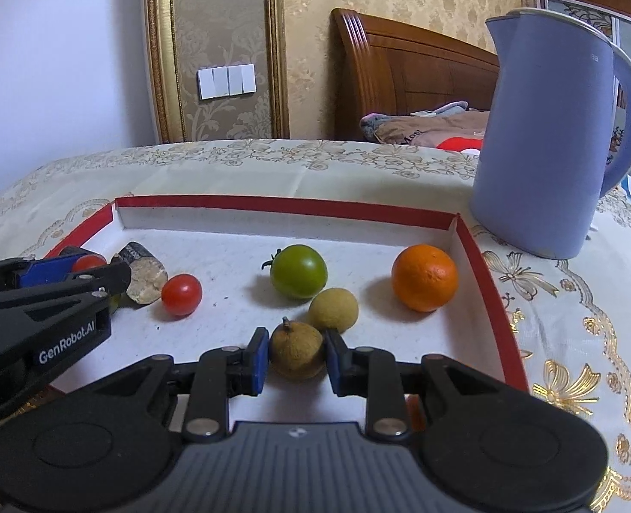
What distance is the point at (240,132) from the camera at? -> about 0.917 meters
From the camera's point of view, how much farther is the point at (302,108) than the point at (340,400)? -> about 0.888 meters
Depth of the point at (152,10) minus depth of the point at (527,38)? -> about 0.377 meters
